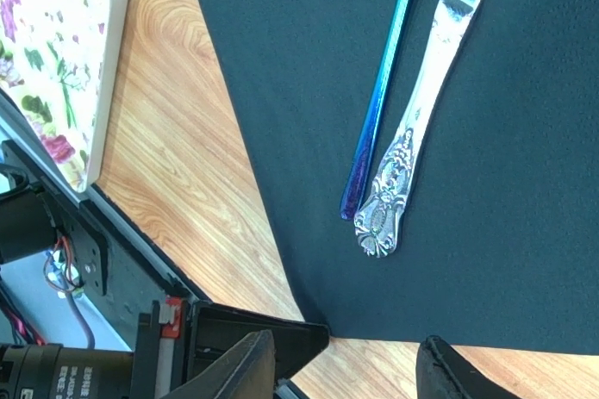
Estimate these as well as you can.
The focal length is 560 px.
The gripper is, relative to the silver knife at (380, 213) in this image, on the left.
The black paper napkin at (526, 271) is placed, relative to the silver knife at (380, 213), to the right in this shot.
